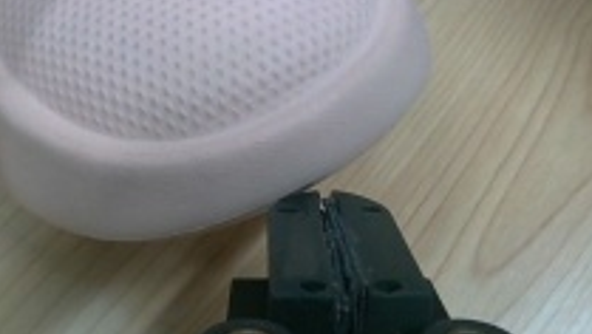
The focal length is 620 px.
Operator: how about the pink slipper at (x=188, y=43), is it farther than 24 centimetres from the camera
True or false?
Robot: false
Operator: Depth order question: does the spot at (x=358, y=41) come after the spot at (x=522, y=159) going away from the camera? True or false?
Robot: false
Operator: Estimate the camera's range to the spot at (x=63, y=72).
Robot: about 10.8 centimetres
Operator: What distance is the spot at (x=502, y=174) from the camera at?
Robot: about 15.3 centimetres
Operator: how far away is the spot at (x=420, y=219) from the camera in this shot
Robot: about 14.5 centimetres
